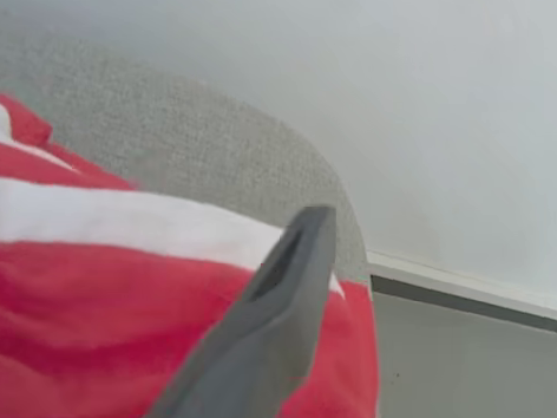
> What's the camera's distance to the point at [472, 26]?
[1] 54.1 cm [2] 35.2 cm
[2] 35.2 cm
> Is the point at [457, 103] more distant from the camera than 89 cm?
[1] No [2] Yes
[1] No
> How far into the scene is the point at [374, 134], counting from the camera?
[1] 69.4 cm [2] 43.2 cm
[2] 43.2 cm
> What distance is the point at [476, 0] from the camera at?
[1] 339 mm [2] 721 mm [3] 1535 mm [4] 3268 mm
[1] 339 mm
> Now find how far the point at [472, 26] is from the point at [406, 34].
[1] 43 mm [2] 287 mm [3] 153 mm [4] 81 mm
[1] 43 mm
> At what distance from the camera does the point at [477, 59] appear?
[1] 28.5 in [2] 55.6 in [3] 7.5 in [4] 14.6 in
[4] 14.6 in
